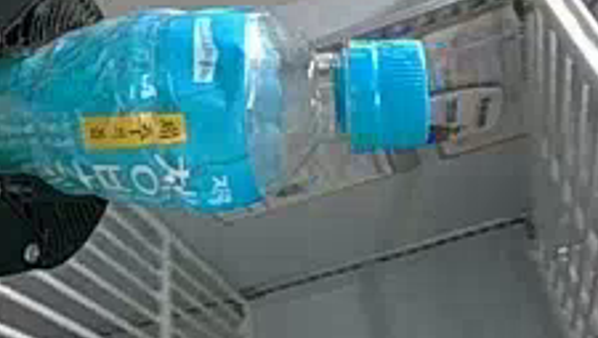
If I'm looking through this camera, how far away is the point at (532, 230)? (in inches) No need to be exact. Use a full sentence. The point at (532, 230) has a depth from the camera of 20 inches.
What's the distance from my viewpoint to the point at (431, 1)? (in inches) No need to be exact. Use a full sentence. The point at (431, 1) appears at a camera distance of 12 inches.
Give me the depth of the point at (65, 94). (in inches) No need to be exact. Use a full sentence. From the lens, the point at (65, 94) is about 5 inches away.
Depth check: which is nearer the camera, the point at (304, 179) or the point at (248, 131)? Use a full sentence. In this photo, of the point at (304, 179) and the point at (248, 131), the one closer to the camera is the point at (248, 131).
what is distance of the point at (213, 142) to the camera
(in inches) No need to be exact. Use a full sentence. The point at (213, 142) sits 4 inches from the camera.
the camera and the point at (256, 46) less than 2.2 inches apart? no
